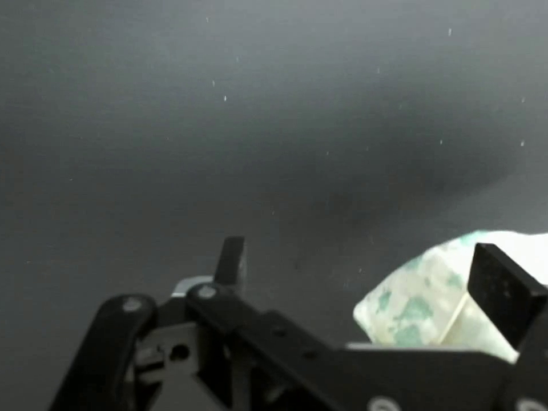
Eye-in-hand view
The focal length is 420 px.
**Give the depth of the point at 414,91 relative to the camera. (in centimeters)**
Close to 29.3cm.

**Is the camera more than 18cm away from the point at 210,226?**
Yes

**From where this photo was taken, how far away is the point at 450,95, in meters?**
I'd estimate 0.292m.

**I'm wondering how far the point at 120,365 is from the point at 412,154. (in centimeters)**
About 27.0cm.

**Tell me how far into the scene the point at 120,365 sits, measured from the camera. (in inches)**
About 3.4in from the camera.

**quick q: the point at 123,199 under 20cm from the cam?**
No

